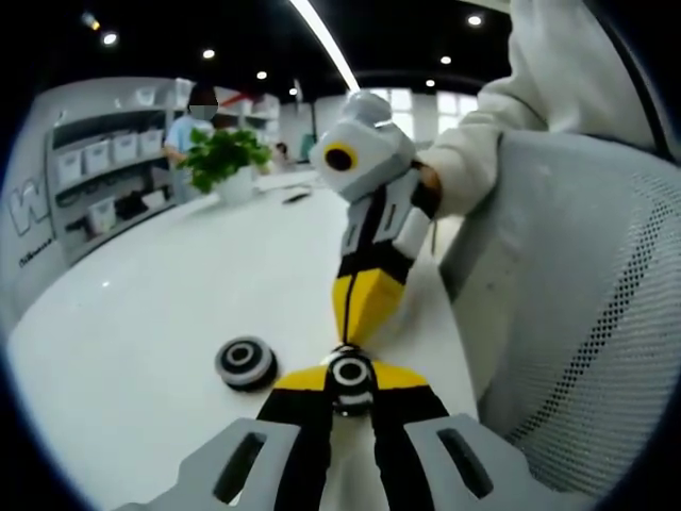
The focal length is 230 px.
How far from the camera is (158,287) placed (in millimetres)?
245

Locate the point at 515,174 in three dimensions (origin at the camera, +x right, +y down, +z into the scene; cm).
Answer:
(17.6, -9.1, 17.4)

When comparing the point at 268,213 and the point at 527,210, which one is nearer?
the point at 527,210

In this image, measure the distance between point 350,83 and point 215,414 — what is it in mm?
5161

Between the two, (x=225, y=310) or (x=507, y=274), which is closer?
(x=507, y=274)

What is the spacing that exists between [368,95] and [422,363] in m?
0.207

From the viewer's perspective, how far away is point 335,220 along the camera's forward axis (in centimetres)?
43.9

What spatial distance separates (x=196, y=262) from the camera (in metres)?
0.310

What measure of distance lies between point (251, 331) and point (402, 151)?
192 mm

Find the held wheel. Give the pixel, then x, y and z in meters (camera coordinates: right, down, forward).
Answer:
(349, 375), at (0.002, 0.066, 0.120)

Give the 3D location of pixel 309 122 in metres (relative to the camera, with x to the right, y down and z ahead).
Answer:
(-0.788, -2.977, 4.177)

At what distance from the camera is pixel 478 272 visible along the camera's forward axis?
8.16 inches

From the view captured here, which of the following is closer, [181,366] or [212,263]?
[181,366]

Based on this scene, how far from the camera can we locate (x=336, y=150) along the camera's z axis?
161mm

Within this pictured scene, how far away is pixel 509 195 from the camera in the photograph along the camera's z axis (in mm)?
183

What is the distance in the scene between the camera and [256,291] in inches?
9.22

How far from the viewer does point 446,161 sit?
19.2 centimetres

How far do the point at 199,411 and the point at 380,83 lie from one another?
18.328ft
